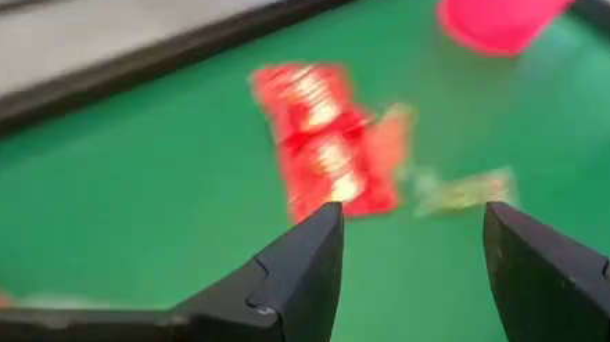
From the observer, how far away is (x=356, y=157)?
1.107ft

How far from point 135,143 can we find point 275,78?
0.119 meters

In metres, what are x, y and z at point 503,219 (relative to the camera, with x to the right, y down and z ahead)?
(0.040, 0.010, 0.086)

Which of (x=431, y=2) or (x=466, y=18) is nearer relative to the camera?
(x=466, y=18)

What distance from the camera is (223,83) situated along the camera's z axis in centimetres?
36.5

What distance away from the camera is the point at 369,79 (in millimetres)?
399

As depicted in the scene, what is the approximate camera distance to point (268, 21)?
15.88 inches

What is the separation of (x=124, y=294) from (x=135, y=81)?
0.160 m

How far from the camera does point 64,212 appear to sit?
283mm

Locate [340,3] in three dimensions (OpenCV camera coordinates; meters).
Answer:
(0.037, -0.173, 0.454)

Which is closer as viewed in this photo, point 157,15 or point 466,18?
point 466,18

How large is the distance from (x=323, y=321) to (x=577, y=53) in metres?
0.546

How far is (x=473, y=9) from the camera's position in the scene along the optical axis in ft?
1.407

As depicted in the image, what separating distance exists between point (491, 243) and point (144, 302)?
0.218 metres

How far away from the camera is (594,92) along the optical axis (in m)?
0.455

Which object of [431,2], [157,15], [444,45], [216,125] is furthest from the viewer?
[157,15]

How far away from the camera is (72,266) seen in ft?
0.874

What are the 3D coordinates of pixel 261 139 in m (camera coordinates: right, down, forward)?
(-0.031, -0.024, 0.339)

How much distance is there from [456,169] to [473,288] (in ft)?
0.330

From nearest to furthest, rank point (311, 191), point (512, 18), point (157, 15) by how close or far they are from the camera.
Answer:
point (311, 191) < point (512, 18) < point (157, 15)

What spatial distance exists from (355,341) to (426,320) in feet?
0.158

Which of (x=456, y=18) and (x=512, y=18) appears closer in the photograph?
(x=512, y=18)

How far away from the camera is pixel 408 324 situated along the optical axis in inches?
10.85
